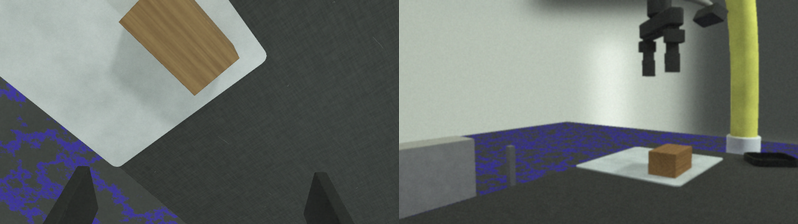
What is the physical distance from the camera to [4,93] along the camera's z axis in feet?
3.330

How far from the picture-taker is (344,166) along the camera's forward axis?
0.376 m

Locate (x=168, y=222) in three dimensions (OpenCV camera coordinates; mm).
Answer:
(-146, 525, 1361)

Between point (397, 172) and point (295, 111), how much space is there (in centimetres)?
18.0

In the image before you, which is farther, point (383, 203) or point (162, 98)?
point (383, 203)

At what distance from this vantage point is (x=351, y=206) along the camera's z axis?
16.25 inches

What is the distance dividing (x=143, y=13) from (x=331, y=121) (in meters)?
0.247

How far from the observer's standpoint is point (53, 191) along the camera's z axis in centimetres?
124.6

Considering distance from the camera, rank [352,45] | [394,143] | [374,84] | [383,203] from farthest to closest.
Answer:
[383,203]
[394,143]
[374,84]
[352,45]

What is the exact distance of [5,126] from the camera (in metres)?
1.080

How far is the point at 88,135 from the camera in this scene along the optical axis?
338 mm

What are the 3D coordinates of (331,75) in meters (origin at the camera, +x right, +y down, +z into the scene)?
(0.144, -0.040, 0.313)

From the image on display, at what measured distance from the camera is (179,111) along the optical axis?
1.070ft

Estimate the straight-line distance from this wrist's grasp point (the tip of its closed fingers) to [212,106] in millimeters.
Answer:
199

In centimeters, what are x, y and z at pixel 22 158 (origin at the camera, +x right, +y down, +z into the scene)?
(-71.4, 18.9, 115.6)

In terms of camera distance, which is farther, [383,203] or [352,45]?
[383,203]

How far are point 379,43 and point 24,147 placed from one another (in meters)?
1.226

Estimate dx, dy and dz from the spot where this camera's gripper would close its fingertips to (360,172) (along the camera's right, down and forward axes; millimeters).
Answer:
(213, 43, 248)

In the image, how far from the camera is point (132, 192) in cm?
126.2

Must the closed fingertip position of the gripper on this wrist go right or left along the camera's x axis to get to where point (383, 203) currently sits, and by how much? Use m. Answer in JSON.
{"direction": "right", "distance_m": 0.264}

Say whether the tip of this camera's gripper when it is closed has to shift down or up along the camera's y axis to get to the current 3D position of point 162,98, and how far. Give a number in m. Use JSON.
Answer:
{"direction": "up", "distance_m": 0.052}

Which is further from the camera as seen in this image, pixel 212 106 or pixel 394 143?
pixel 394 143

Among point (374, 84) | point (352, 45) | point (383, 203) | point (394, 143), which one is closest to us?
point (352, 45)

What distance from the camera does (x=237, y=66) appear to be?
30.2cm

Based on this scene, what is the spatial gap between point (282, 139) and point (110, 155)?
212 millimetres

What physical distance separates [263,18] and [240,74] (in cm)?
6.0

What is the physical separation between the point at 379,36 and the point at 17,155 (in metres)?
1.272
